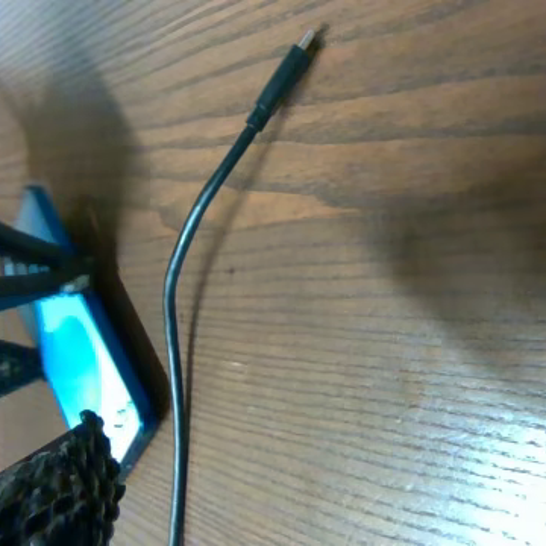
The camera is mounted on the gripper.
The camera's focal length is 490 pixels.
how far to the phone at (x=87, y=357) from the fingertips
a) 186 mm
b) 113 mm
a)
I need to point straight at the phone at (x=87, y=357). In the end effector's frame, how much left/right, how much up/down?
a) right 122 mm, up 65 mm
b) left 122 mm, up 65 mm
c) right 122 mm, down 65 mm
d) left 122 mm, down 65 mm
d)
